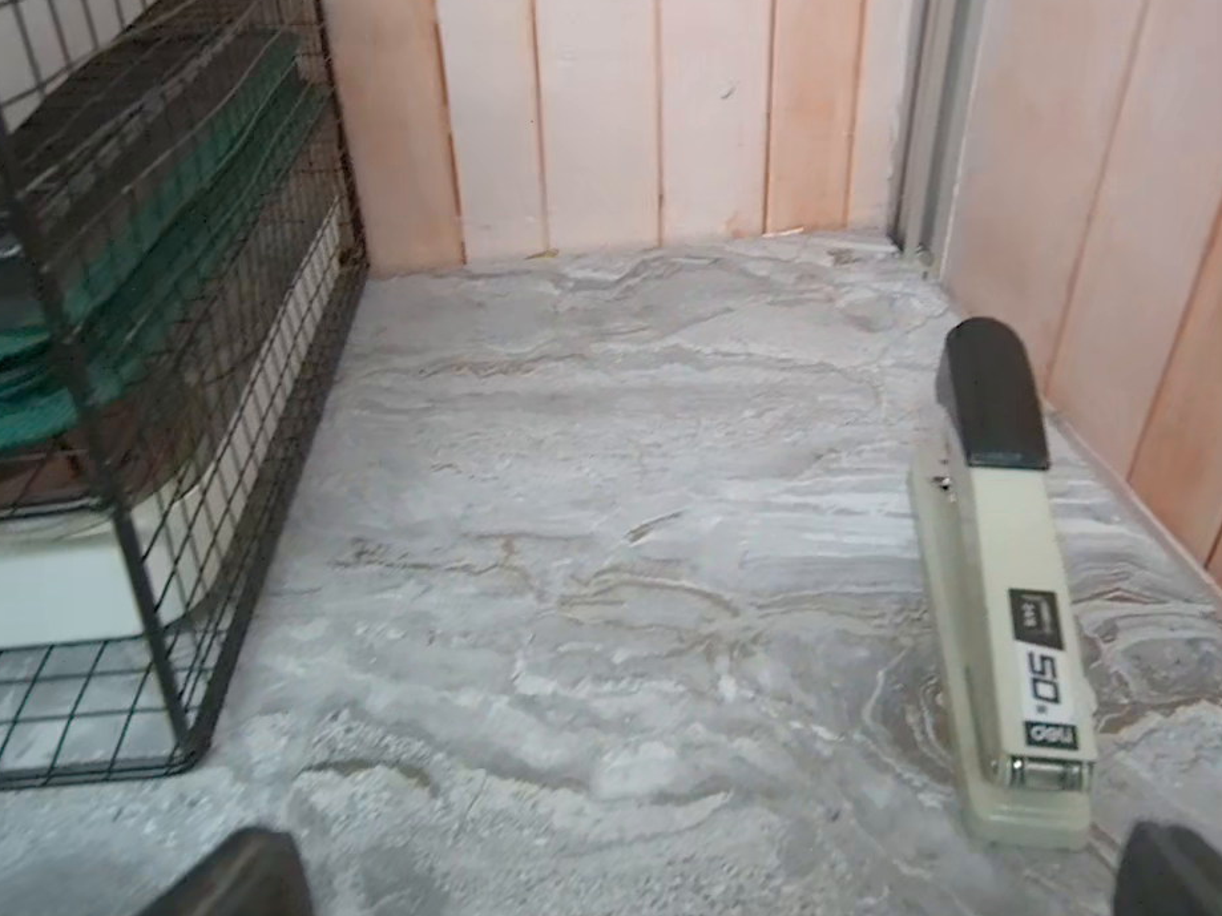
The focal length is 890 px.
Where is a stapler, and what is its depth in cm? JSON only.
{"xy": [1007, 585], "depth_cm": 25.1}
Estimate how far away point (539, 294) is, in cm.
49.2
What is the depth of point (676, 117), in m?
0.521
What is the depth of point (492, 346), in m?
0.445
